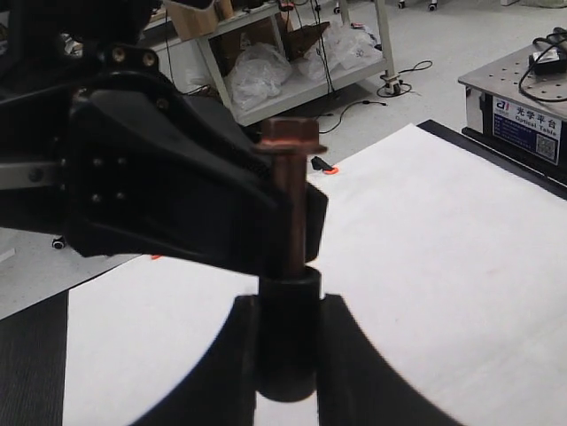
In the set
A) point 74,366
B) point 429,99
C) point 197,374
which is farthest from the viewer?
point 429,99

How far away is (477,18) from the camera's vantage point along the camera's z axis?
2.724 meters

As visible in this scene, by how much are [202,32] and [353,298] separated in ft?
5.657

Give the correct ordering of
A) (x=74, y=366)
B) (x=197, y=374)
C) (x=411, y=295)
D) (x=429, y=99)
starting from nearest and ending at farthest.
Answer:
1. (x=197, y=374)
2. (x=411, y=295)
3. (x=74, y=366)
4. (x=429, y=99)

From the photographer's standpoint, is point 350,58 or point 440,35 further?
point 440,35

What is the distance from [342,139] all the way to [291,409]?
5.646ft

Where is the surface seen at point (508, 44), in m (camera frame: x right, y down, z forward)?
(1.143, -0.777, 2.285)

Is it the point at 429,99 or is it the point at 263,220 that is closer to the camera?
the point at 263,220

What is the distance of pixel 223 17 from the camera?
1.951 meters

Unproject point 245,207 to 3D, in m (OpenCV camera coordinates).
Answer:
(-0.011, 0.003, 0.115)

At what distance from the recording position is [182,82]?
7.612ft

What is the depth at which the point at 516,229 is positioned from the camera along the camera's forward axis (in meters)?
0.482

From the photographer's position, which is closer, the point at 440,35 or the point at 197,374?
the point at 197,374

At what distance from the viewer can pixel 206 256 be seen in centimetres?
12.9

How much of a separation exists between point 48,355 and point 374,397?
0.582 meters

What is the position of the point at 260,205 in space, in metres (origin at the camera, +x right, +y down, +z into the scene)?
(-0.007, 0.003, 0.112)

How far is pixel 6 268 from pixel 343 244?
2184 mm

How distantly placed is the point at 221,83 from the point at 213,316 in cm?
177.0

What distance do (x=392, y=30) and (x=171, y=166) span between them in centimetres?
320.3

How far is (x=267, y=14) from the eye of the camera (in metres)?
1.961

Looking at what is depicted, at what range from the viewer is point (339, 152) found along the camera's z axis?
1.959 meters

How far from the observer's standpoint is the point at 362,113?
2189 millimetres

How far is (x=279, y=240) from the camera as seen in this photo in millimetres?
111
